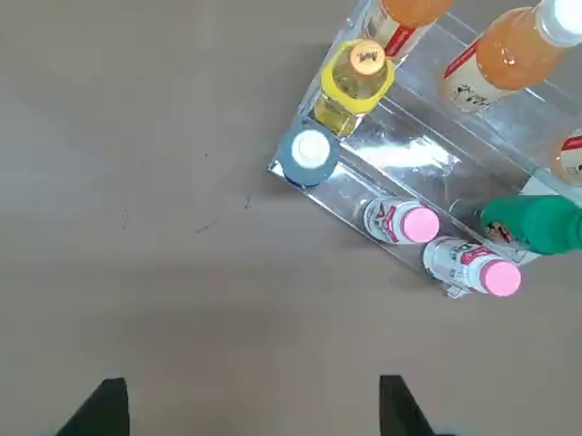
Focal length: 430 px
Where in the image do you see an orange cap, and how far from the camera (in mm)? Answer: column 368, row 56, 357 mm
